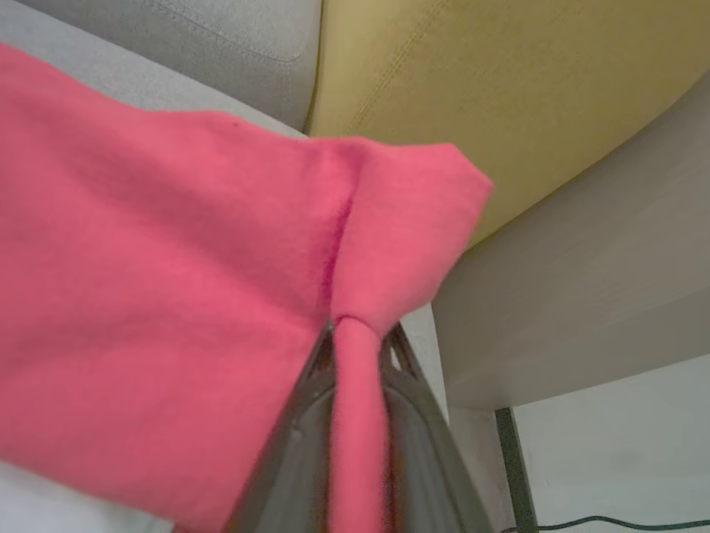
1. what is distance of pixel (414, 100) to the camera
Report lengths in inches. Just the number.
14.8
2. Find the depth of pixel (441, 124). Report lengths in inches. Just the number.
15.2
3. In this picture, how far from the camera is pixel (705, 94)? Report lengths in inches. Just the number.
14.7
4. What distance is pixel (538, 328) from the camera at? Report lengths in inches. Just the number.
18.3
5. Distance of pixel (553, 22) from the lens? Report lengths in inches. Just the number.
12.2
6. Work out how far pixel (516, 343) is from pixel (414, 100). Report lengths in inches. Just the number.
13.1
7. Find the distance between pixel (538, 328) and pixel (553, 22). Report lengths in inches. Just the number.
13.0
